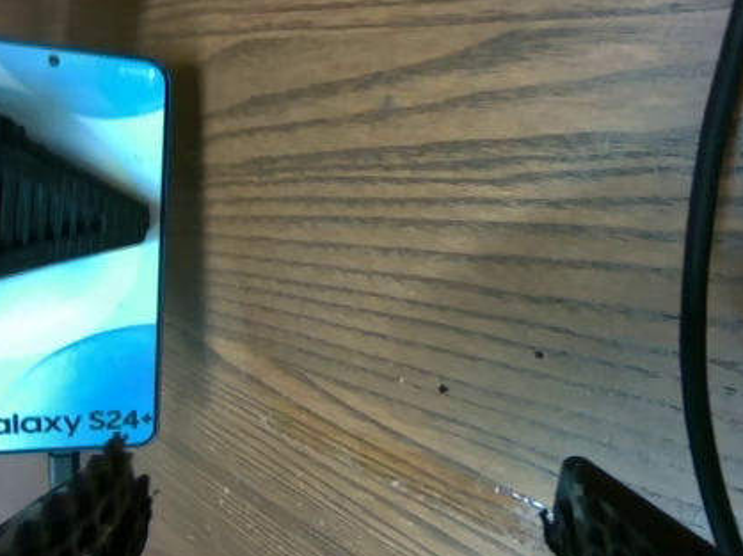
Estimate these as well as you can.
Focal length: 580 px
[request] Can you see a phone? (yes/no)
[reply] Yes.
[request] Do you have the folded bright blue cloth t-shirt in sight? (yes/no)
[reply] No.
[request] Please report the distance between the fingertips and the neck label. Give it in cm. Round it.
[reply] Neck label not visible.
